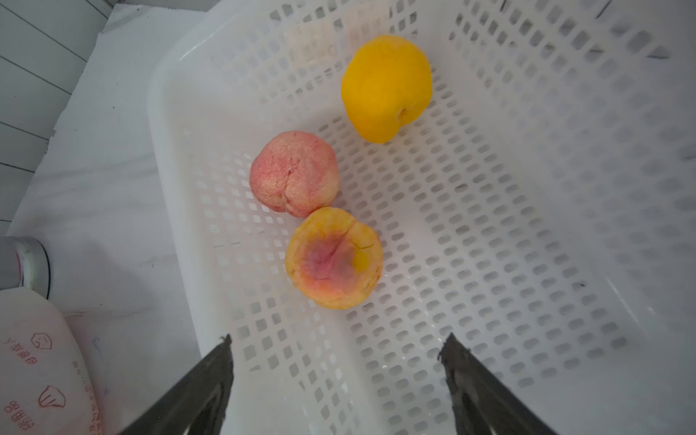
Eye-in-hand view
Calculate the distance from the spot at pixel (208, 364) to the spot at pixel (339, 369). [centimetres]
14.5
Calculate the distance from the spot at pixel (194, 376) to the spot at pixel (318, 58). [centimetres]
23.0
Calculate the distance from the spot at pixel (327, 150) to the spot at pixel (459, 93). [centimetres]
13.4
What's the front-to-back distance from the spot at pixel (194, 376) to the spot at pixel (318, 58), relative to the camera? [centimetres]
14.2
